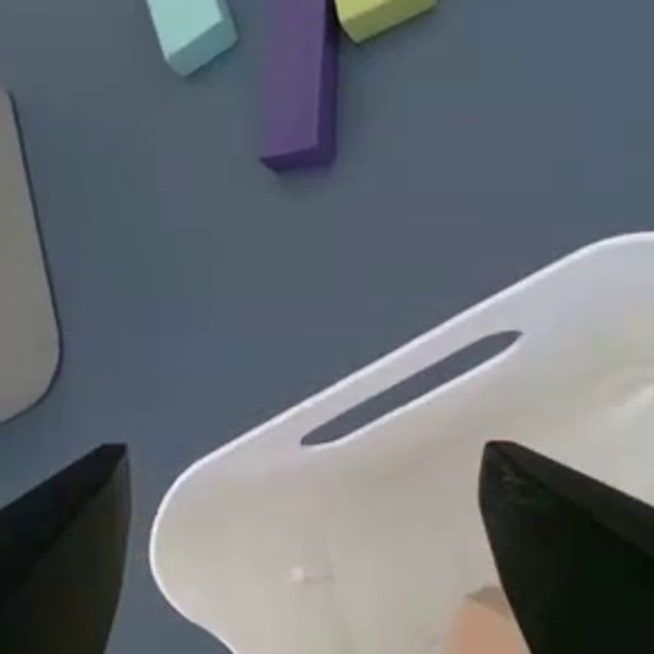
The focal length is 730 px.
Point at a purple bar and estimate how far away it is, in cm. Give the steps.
Location: (297, 100)
Edges: (264, 64), (336, 65)
Apparent span = sqrt((336 - 264)^2 + (65 - 64)^2) = 72 px
True span: about 2.8 cm
Distance from the camera = focal length * true span / apparent span = 730 * 2.8 / 72 = 28.4 cm
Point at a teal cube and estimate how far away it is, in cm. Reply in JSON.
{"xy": [192, 16], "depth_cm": 28.5}
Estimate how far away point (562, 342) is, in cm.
16.6
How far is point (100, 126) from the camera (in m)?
0.327
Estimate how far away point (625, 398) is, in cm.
19.6
